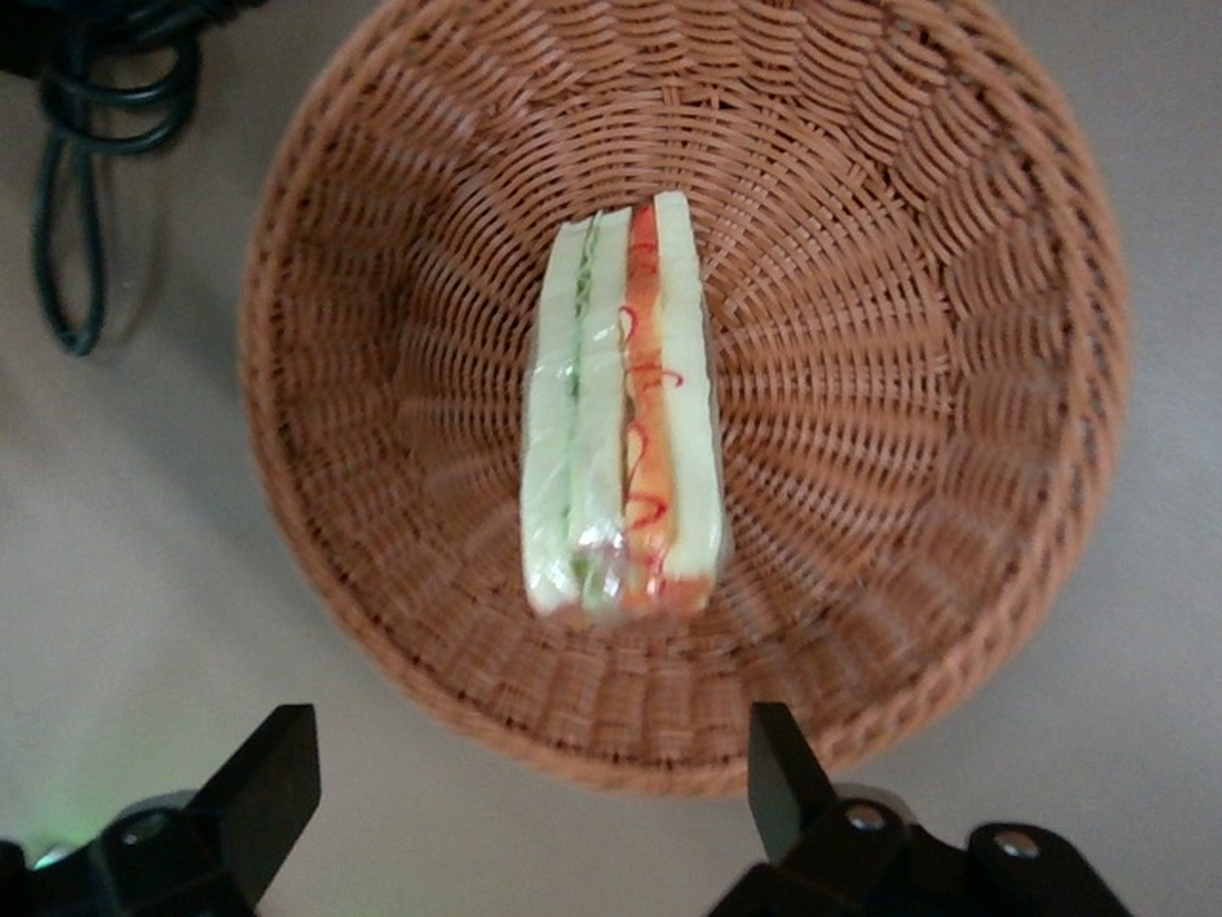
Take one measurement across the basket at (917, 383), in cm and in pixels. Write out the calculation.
Actual size ≈ 28.9 cm
Edge pixels: (245, 397), (1121, 397)
Size in the image = 1121 - 245 = 876 px
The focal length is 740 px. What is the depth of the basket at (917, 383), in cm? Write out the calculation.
Depth = focal length × actual size / size in the image = 740 × 28.9 / 876 = 24.4 cm
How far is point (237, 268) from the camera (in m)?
0.332
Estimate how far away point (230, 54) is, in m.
0.313
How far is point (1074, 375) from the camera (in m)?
0.212
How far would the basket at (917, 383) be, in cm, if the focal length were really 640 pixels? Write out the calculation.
Depth = focal length × actual size / size in the image = 640 × 28.9 / 876 = 21.1 cm
